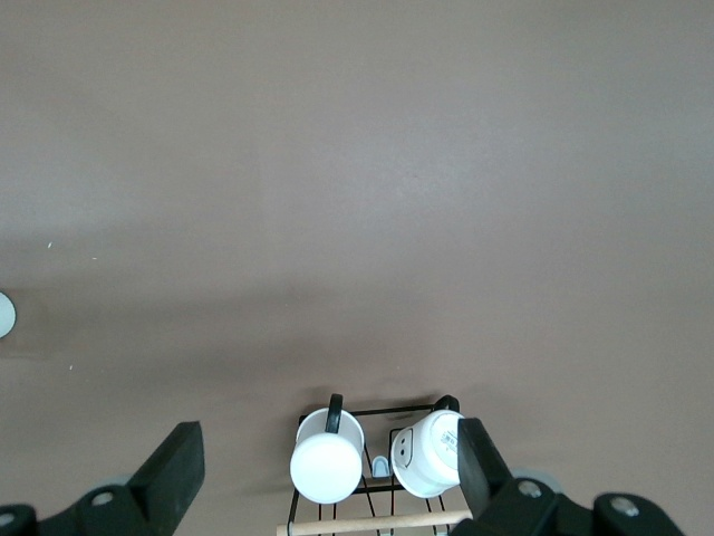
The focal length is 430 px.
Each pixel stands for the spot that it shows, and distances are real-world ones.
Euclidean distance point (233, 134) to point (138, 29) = 19.1 cm.
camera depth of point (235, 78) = 60.4 cm.
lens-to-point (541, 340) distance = 65.7 cm.
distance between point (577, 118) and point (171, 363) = 70.0 cm.
